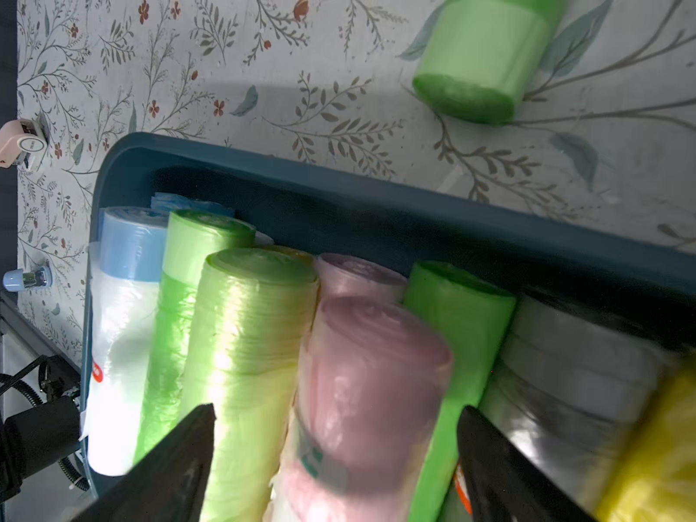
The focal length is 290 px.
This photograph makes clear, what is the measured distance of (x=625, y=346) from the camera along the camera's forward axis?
9.3cm

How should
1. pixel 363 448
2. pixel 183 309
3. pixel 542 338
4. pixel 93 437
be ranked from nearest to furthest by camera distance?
pixel 363 448, pixel 542 338, pixel 183 309, pixel 93 437

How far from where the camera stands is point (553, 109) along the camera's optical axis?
131 mm

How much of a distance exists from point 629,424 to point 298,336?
0.375ft

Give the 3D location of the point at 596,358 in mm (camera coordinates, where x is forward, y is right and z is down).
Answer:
(97, 79, 29)

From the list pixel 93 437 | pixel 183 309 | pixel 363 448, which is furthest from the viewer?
pixel 93 437

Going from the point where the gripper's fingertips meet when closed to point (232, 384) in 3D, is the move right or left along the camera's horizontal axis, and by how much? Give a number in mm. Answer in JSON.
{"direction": "left", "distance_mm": 42}

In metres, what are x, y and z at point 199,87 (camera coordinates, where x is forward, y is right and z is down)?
(0.224, -0.117, -0.127)

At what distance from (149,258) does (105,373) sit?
2.67 inches

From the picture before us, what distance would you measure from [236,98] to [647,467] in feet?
0.889

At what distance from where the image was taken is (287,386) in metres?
0.118

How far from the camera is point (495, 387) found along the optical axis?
11.9 centimetres

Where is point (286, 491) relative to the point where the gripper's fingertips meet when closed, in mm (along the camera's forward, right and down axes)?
(3, -18, 23)

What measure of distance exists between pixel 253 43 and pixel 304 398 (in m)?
0.215

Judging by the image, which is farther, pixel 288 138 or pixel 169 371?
pixel 288 138

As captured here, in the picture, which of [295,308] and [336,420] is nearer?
[336,420]

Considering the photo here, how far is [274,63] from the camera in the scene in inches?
7.55

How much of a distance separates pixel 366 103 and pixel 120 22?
27.3 centimetres

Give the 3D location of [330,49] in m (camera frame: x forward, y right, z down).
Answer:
(0.174, -0.011, -0.118)

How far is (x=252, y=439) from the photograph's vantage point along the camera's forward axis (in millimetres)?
117

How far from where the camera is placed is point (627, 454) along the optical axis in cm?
10.2

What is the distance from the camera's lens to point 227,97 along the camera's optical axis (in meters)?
0.212

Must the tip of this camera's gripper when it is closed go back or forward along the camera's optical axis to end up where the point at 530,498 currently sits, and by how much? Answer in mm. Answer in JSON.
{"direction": "back", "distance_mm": 33}

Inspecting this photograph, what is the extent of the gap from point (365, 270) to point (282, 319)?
4.8 centimetres

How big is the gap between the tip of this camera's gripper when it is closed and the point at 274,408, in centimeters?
3.5

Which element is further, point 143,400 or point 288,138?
point 288,138

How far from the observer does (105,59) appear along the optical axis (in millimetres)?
279
